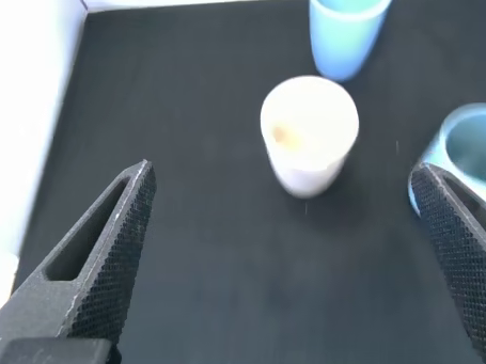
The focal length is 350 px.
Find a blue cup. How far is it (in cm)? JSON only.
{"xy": [347, 20], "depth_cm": 32.2}
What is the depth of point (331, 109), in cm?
29.7
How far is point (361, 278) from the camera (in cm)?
32.3
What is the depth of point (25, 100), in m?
0.40
